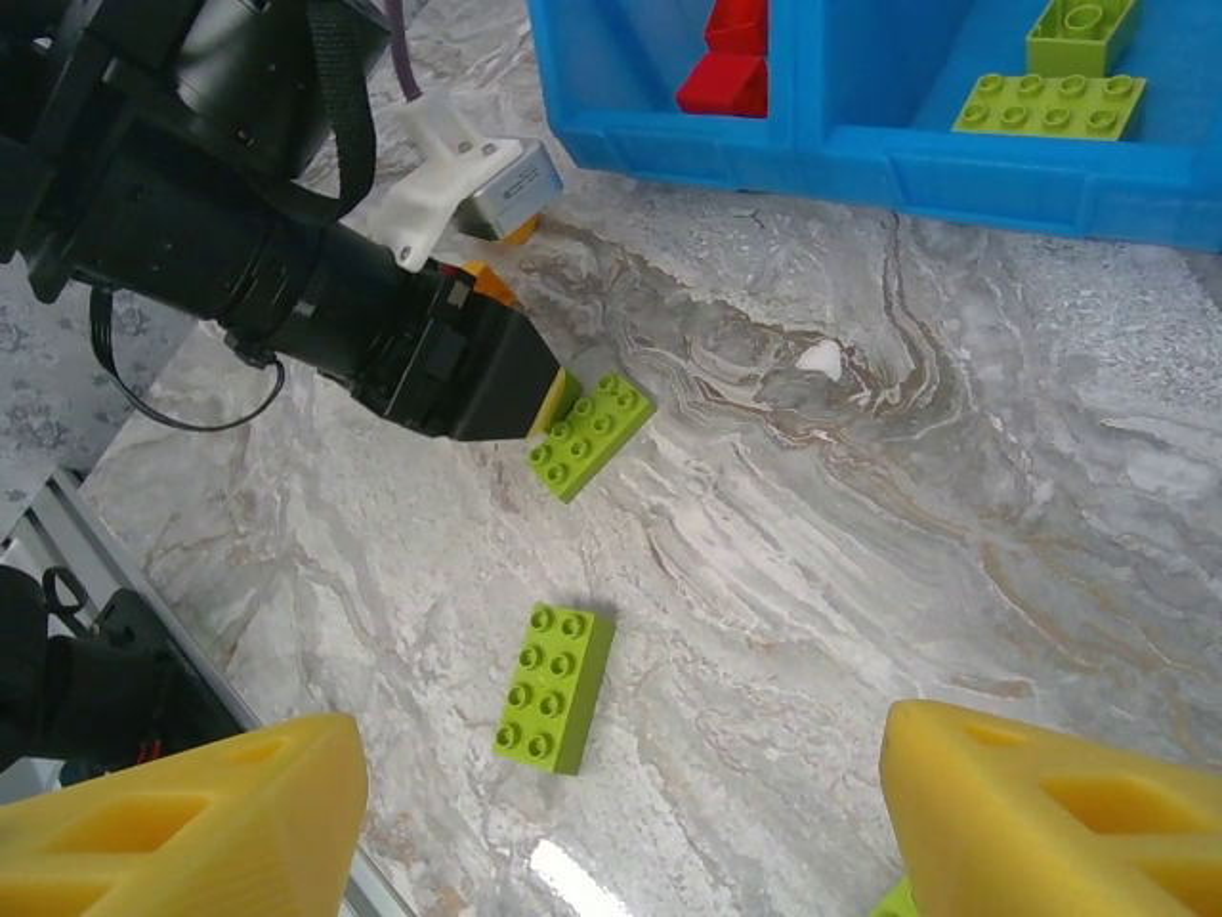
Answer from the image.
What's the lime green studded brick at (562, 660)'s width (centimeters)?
3.5 centimeters
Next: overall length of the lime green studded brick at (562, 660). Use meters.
0.062 meters
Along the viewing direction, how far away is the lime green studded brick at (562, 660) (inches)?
12.0 inches
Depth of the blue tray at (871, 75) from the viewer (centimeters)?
31.1 centimeters
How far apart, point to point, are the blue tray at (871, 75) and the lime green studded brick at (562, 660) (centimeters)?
27.6 centimeters
